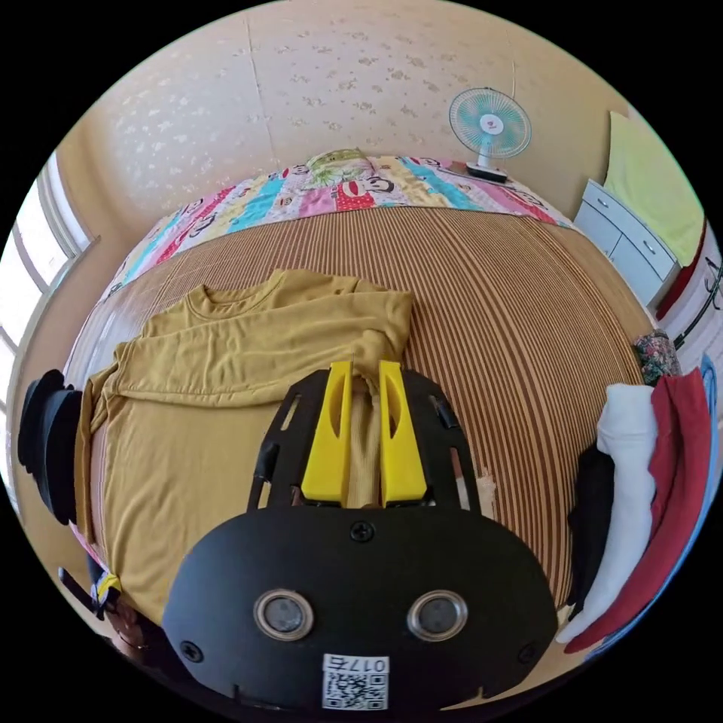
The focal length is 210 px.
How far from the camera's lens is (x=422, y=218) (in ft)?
1.217

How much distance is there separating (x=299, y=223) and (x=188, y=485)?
511 millimetres

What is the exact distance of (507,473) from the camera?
6.17 inches

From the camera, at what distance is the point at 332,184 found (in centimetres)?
53.3

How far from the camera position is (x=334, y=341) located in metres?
0.220

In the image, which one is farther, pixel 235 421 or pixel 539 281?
pixel 539 281

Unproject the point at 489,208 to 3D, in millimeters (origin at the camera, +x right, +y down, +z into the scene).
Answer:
(344, -435, 409)

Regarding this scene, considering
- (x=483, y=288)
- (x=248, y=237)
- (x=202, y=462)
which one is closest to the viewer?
(x=202, y=462)

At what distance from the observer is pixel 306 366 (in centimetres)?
21.4

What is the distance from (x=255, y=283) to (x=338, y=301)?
17.1cm

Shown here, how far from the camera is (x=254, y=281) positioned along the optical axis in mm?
303

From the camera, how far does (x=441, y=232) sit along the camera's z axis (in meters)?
0.341

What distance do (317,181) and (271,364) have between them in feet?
2.437

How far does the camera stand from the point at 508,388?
19.5 cm

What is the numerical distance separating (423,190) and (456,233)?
28.3 centimetres

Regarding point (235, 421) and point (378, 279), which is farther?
point (378, 279)

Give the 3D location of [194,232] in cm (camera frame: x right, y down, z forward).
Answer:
(-56.0, -45.7, 48.1)

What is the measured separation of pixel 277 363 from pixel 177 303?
0.288 m

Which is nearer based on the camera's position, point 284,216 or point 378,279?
point 378,279

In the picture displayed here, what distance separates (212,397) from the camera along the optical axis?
206 millimetres

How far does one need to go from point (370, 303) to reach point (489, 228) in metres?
0.379

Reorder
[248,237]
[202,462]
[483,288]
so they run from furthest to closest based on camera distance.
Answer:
[248,237] > [483,288] > [202,462]

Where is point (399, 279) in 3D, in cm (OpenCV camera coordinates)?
(5.2, -12.7, 27.9)
